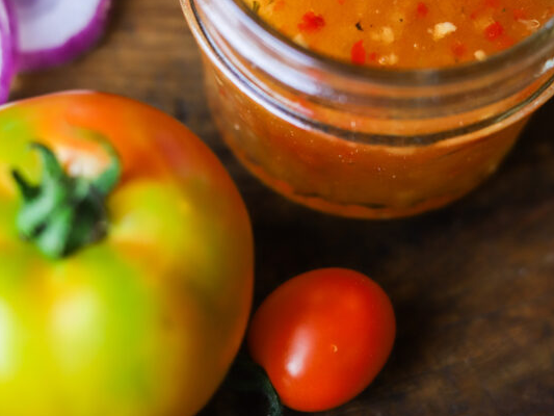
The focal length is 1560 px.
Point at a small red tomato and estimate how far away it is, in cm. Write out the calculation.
Location: (323, 337)
Edge pixels: (270, 381), (380, 287)
Apparent size = sqrt((380 - 270)^2 + (381 - 287)^2) = 145 px
Physical size: about 2.6 cm
Distance from the camera = focal length * physical size / apparent size = 1560 * 2.6 / 145 = 28.0 cm
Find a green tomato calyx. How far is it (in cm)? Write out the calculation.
Location: (64, 205)
Edge pixels: (30, 241), (115, 151)
Apparent size = sqrt((115 - 30)^2 + (241 - 151)^2) = 124 px
Physical size: about 2.0 cm
Distance from the camera = focal length * physical size / apparent size = 1560 * 2.0 / 124 = 25.2 cm
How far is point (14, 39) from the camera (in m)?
0.321
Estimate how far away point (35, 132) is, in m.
0.261
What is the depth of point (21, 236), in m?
0.253
